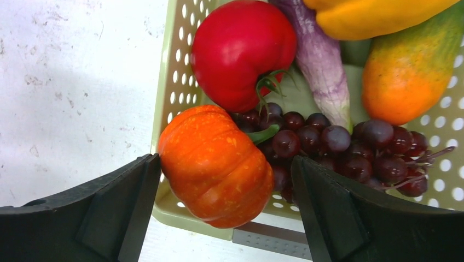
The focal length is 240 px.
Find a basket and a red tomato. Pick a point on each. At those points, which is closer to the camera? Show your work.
Basket: at (440, 124), depth ≈ 17.3 cm
Red tomato: at (244, 46), depth ≈ 15.0 cm
Depths: 15.0 < 17.3
Closer to the camera: red tomato
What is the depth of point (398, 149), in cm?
16.8
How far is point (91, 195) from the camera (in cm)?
7.9
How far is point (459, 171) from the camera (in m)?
0.153
